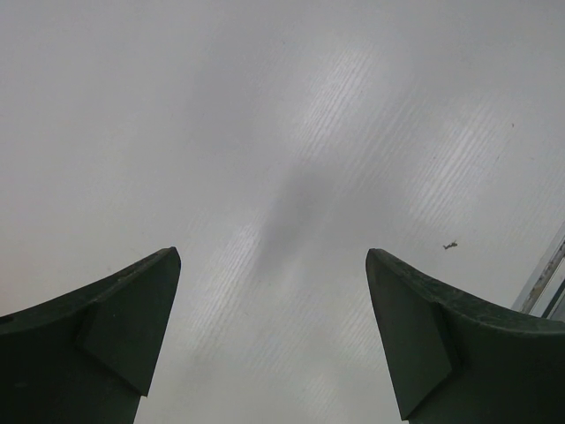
depth of point (406, 275)
No need to be exact. Say it as you would aloud.
eleven centimetres
Work out how far point (35, 69) is from the camera's viewpoint. No need to be exact. Say it as you would aloud.
thirty-one centimetres
Point (187, 272) and point (263, 181): distance? No need to be exact. Say it as you would aloud.
ten centimetres
distance from camera to point (187, 272)? No need to be exact. Say it as you would aloud.
thirty centimetres
Say the depth of point (290, 297). No need to be exact. Say it as you would aloud.
thirty centimetres
Camera distance of point (305, 193)? No need to be exact. Say it as you would aloud.
thirty centimetres
How far into the scene is point (395, 208), counting from the camera? No need to be exact. Say it as you would aloud.
twenty-nine centimetres
